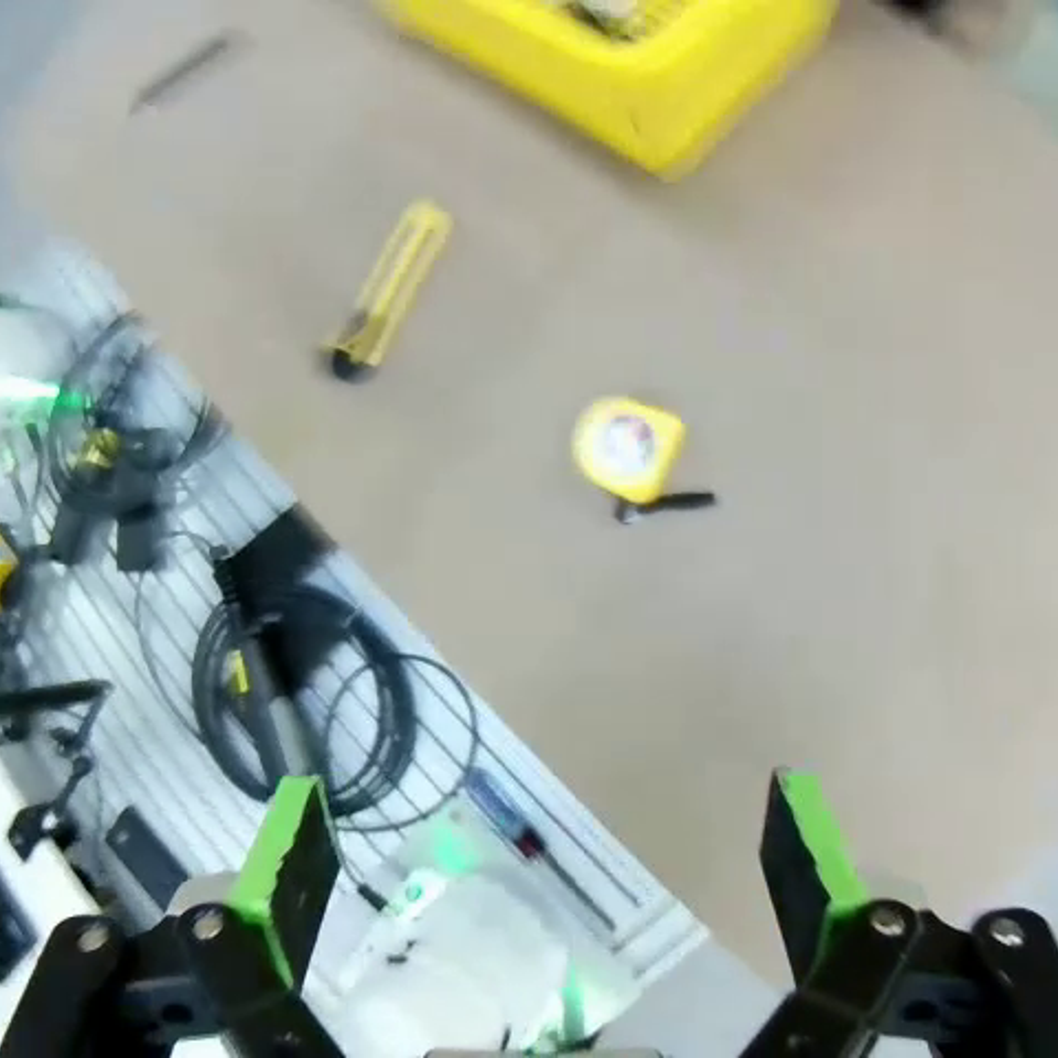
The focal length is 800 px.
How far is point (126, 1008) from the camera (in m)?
0.082
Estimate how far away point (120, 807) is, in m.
0.768
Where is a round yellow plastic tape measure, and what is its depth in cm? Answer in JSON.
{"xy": [624, 439], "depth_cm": 49.6}
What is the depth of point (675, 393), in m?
0.510
